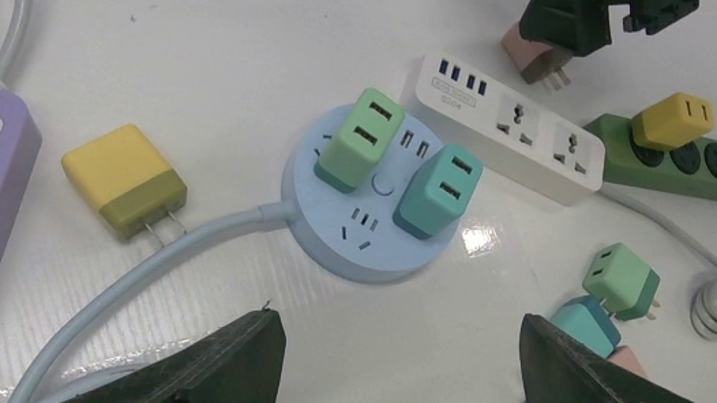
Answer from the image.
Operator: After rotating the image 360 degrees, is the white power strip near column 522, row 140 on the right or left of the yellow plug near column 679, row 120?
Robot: left
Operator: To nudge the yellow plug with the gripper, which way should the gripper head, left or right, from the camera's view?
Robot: right
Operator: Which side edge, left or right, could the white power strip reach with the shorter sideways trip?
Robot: right
